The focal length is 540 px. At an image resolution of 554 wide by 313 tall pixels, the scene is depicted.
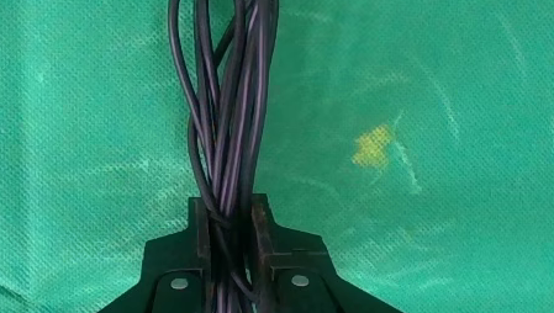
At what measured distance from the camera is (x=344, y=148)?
0.604 ft

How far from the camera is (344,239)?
0.188 metres

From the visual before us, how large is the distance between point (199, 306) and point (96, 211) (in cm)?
7.3

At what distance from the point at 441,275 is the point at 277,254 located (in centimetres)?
9.8

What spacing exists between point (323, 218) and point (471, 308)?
69 mm

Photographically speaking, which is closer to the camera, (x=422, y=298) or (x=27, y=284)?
(x=27, y=284)

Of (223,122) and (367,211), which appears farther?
(367,211)

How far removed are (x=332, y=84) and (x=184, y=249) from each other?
8.1 centimetres

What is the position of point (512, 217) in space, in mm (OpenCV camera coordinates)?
(84, 23, 206)

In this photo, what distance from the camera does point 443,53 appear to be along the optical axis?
19.1 cm

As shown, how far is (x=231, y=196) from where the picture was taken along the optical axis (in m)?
0.146

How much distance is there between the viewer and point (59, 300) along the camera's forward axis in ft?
0.525

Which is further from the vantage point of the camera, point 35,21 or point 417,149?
point 417,149

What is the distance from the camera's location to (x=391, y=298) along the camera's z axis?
0.196 metres

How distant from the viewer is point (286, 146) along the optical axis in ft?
0.583

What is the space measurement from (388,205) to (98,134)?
0.100 meters

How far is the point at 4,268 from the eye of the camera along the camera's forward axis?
15.4 cm

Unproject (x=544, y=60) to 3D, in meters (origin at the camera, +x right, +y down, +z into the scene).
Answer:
(0.090, -0.032, 0.203)

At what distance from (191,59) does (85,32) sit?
0.106 ft

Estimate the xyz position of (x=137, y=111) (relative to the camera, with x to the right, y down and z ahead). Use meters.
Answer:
(-0.043, -0.014, 0.162)

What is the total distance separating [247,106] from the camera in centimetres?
14.3
